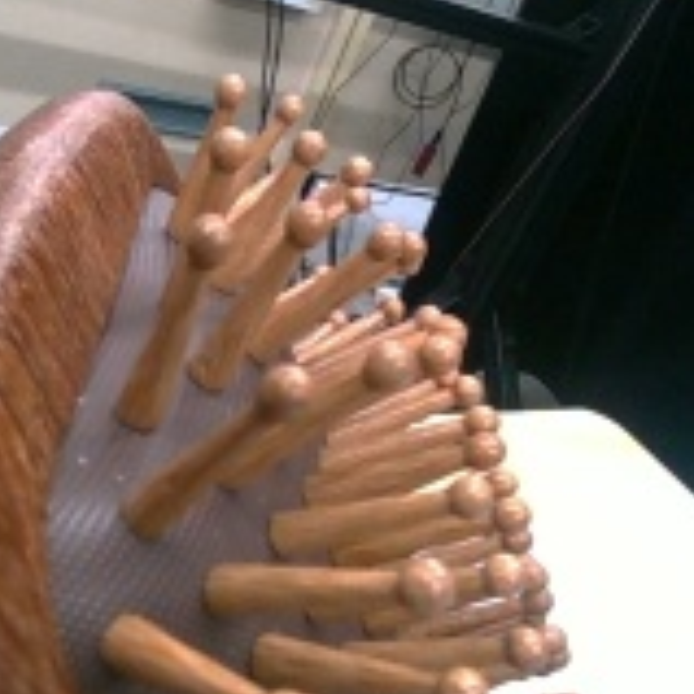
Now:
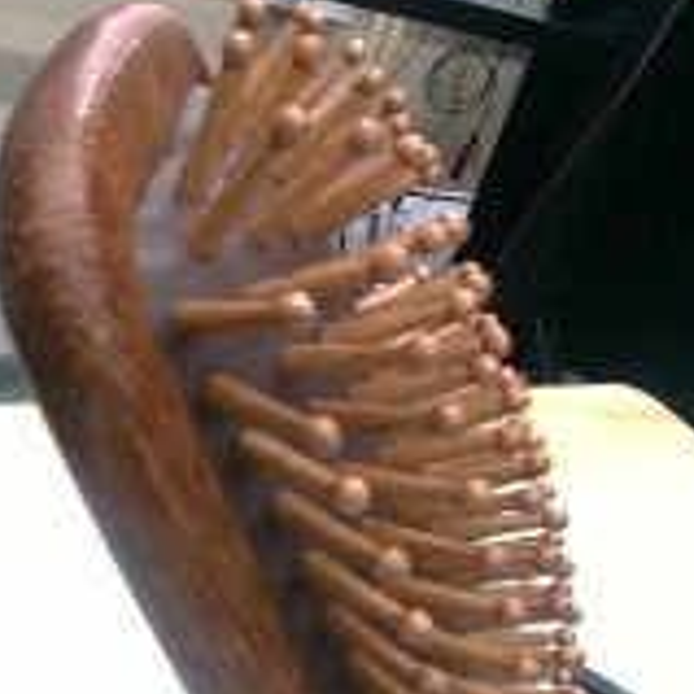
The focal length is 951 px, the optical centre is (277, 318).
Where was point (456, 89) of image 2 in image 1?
[422, 84]
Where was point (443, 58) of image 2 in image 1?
[410, 53]
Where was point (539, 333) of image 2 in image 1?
[496, 334]
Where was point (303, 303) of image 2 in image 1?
moved
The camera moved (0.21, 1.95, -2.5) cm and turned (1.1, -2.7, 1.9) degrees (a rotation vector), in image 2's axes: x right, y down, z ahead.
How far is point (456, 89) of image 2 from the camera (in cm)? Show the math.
Match in image 1: (422, 84)
Lens distortion: small
Without the rotation = (422, 84) rotated by (-1.1, 2.7, -1.9) degrees = (460, 96)
Disparity in y = 96 - 89 = 7 px, too small to triangulate
Estimated depth ≈ 161.9 cm
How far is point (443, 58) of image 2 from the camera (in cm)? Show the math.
Match in image 1: (410, 53)
Lens distortion: small
Without the rotation = (410, 53) rotated by (-1.1, 2.7, -1.9) degrees = (447, 66)
Disparity in y = 66 - 58 = 8 px, too small to triangulate
Estimated depth ≈ 157.3 cm
